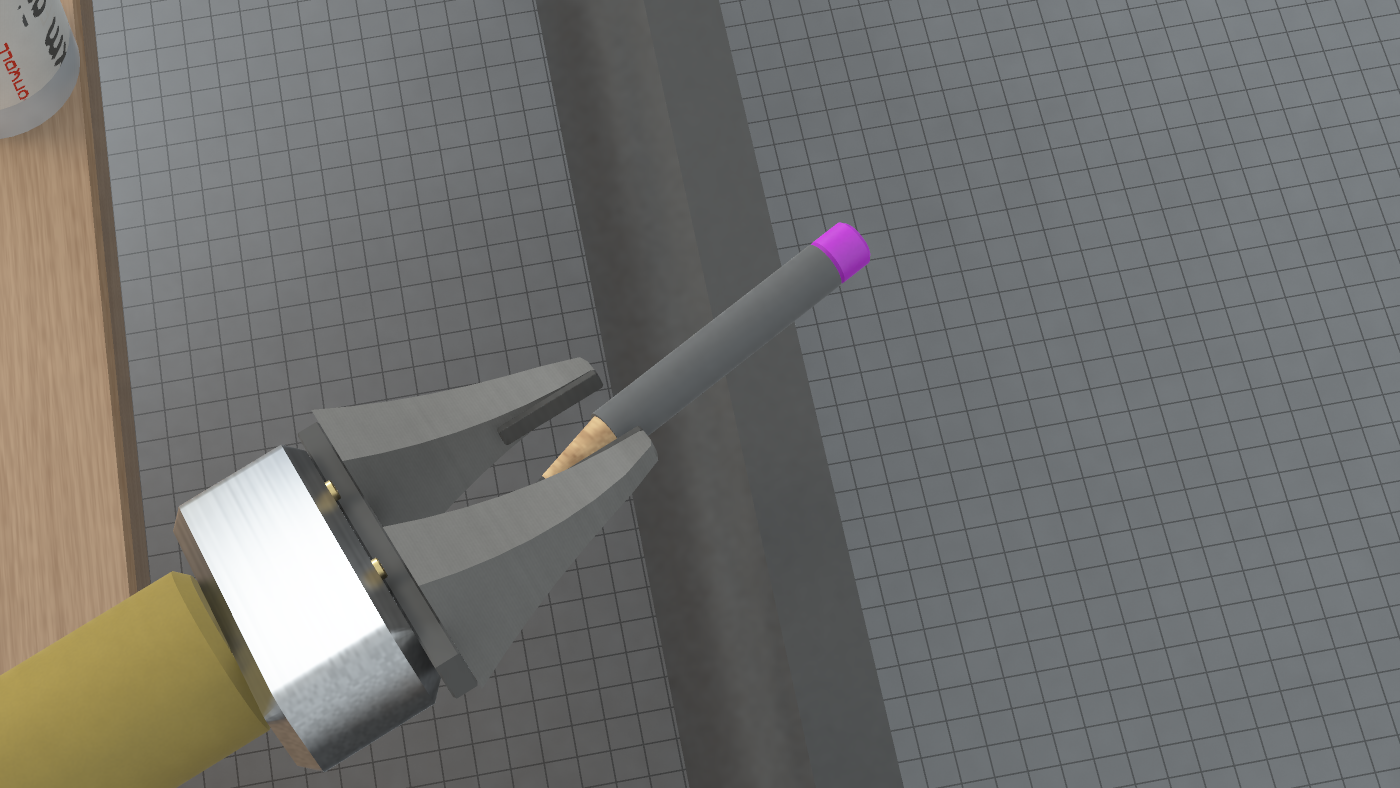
<question>The marker near 723,343 — depth? Roughly is fine. Reply in plain English.</question>
<answer>0.60 m, roughly.</answer>
<question>Find the distance between point 849,222 and the marker near 723,343. Roughly is fine. Reply in plain English.</question>
<answer>Approximately 0.92 m.</answer>
<question>How far is point 626,737 from where the picture was taken? Roughly is fine. Reply in plain English.</question>
<answer>Its depth is about 1.37 m.</answer>
